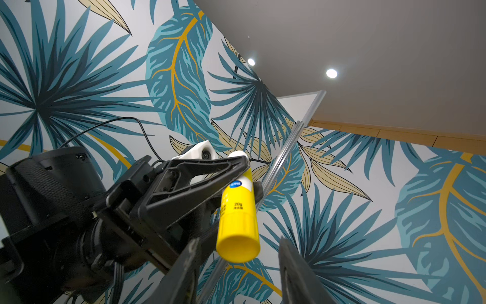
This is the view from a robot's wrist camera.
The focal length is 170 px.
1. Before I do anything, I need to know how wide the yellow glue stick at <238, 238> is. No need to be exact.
2 cm.
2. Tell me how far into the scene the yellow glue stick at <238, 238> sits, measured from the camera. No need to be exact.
9 cm.
